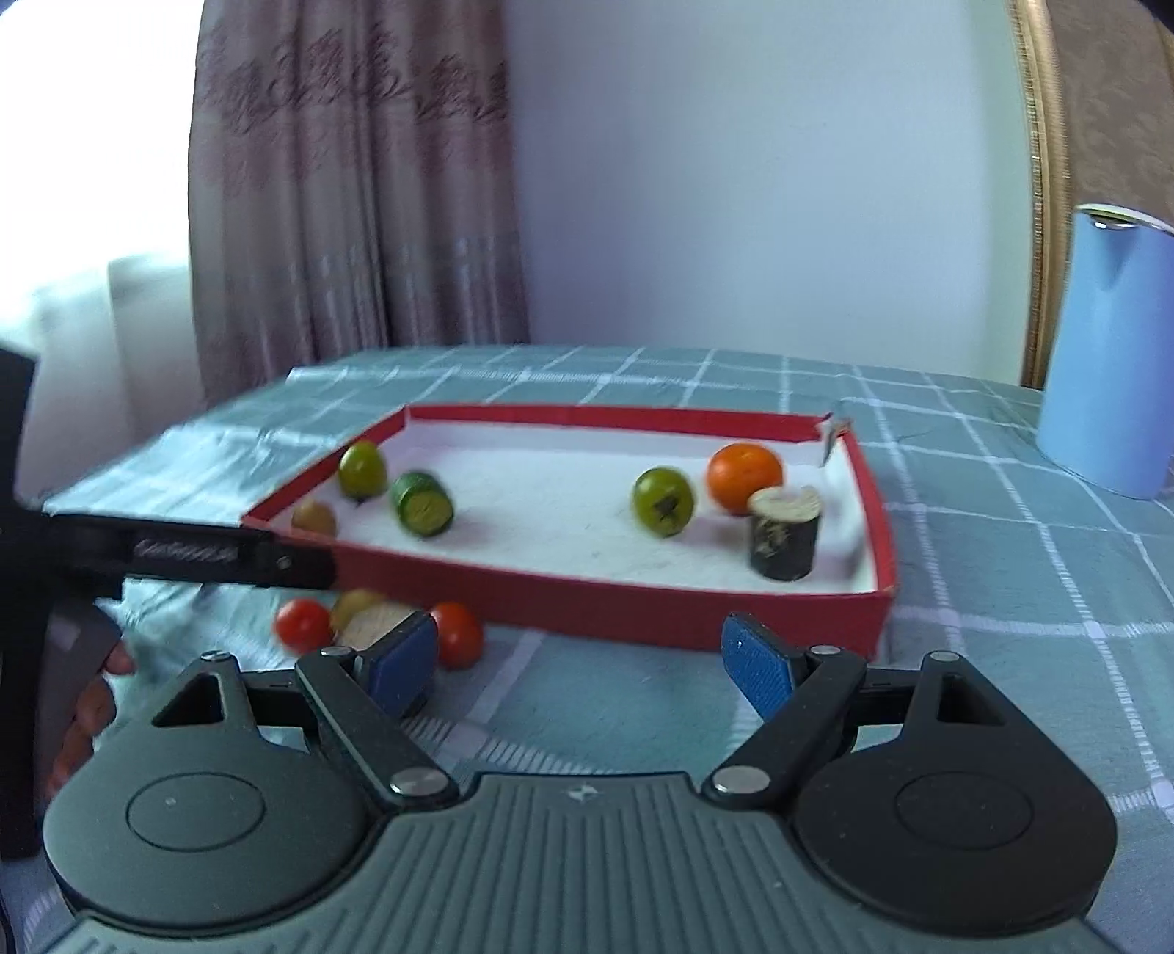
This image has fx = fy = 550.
**Question:** hey, in this photo is the orange fruit located at (x=739, y=472) on the left or right side of the red tray located at (x=544, y=544)?
**Answer:** right

**Question:** i want the green tomato located at (x=662, y=494) where the red tray located at (x=544, y=544) is. how far left/right, up/down and forward/back in camera terms? Use m.
**Answer:** 0.061 m to the left, 0.026 m down, 0.013 m forward

**Question:** Is the green tomato located at (x=662, y=494) too wide to fit in a gripper that opens to 0.06 m? Return a boolean.
**Answer:** false

